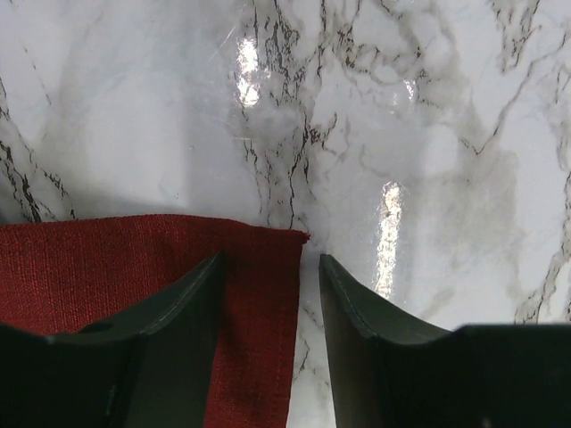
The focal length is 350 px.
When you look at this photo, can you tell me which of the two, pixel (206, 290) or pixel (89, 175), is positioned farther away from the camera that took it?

Pixel (89, 175).

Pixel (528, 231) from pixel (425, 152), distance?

0.06 metres.

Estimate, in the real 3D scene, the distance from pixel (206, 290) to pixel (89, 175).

0.08 metres.

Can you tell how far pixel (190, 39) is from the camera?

0.13 metres.

